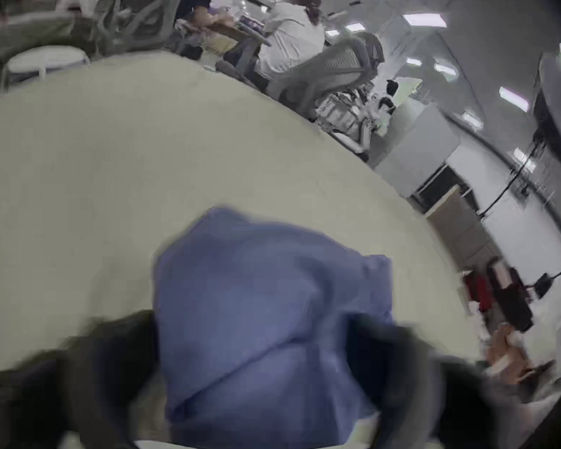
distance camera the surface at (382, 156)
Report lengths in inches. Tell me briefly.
Roughly 121.0 inches from the viewpoint.
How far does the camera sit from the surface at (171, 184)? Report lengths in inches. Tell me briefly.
I'd estimate 6.6 inches.
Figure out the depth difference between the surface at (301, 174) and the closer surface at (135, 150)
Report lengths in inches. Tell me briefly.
Looks like 7.6 inches.
